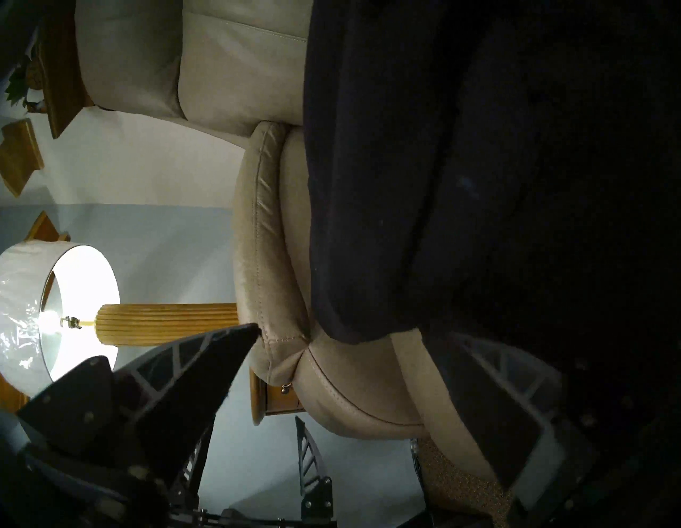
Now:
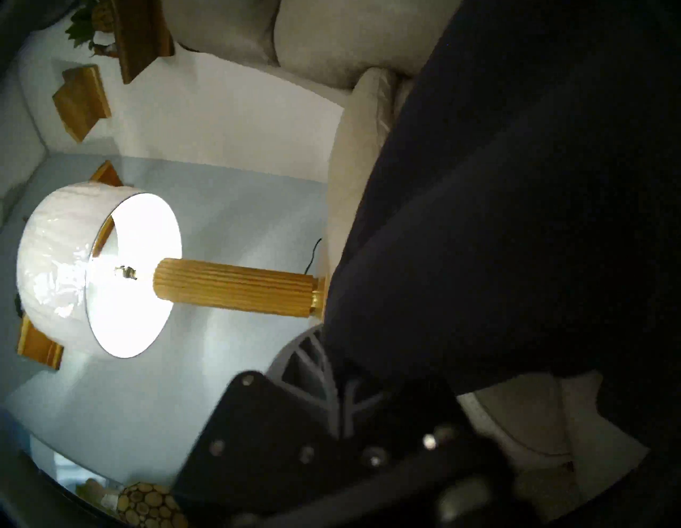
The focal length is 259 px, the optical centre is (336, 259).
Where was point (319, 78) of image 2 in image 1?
[224, 129]
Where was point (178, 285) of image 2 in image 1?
[118, 329]
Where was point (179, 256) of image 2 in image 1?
[117, 301]
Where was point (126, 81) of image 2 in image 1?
[55, 136]
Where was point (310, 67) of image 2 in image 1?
[213, 121]
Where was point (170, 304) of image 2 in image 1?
[115, 348]
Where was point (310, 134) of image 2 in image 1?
[236, 167]
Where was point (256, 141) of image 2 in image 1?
[184, 178]
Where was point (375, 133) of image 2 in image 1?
[254, 190]
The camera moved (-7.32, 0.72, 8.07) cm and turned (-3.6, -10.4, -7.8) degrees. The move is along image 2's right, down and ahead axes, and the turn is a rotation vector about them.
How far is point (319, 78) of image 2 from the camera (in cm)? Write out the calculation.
Match in image 1: (224, 129)
Lens distortion: too large to triangulate
Depth ≈ 47.4 cm
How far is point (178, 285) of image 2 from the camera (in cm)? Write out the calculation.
Match in image 1: (118, 329)
Lens distortion: too large to triangulate
Depth ≈ 62.8 cm
